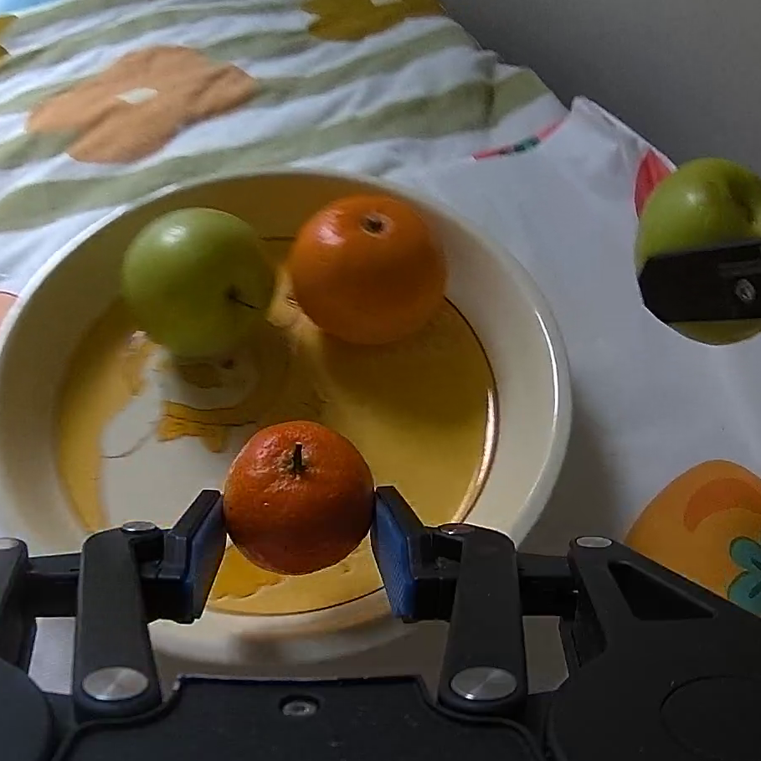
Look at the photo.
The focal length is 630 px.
Comparing the small tangerine and the green apple, the more distant object is the green apple.
The z-distance from the camera to the orange is 0.208 meters.
A straight line from the fruit-printed cloth located at (730, 434) to the small tangerine located at (297, 493) would be 0.190 meters long.
The green apple is approximately 0.052 meters in width.
The small tangerine has a width of 0.033 meters.
The Euclidean distance from the orange located at (365, 268) to the green apple located at (194, 277) measures 0.057 meters.
